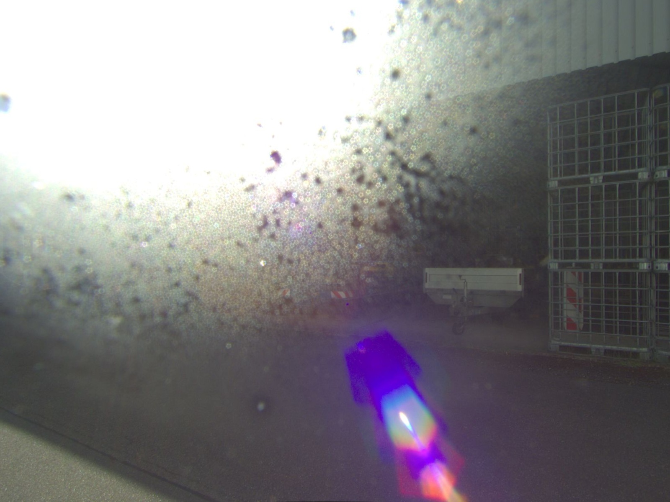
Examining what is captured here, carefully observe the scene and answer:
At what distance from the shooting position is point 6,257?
15491mm

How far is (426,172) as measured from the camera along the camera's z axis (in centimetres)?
1653

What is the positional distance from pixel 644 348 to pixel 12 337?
1051 centimetres

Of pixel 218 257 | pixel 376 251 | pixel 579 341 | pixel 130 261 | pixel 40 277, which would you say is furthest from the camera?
pixel 130 261

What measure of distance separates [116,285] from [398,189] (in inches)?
487

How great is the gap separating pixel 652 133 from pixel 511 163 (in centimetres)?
986

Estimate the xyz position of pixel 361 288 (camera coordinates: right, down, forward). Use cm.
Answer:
(61, 83, 948)

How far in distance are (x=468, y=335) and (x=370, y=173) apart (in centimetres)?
1062

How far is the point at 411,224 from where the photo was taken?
2218cm

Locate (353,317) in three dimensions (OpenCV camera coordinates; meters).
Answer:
(0.43, 1.45, 9.38)

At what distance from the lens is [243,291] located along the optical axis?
1208 centimetres

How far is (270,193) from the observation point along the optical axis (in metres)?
21.0

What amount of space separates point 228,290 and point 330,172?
7772mm

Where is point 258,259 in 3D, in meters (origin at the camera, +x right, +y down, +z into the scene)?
(-1.90, 0.19, 10.17)

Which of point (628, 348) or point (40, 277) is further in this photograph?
point (40, 277)

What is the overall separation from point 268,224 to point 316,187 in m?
9.51

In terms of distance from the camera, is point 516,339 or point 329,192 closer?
point 516,339

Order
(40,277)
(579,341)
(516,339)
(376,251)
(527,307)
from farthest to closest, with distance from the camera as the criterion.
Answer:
1. (40,277)
2. (376,251)
3. (527,307)
4. (516,339)
5. (579,341)

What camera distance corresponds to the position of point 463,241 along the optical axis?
2071 cm

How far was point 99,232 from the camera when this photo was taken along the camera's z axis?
769 inches

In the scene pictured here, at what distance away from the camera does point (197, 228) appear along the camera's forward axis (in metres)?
30.7

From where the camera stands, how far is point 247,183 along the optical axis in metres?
19.3

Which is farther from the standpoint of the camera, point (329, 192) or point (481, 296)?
point (329, 192)
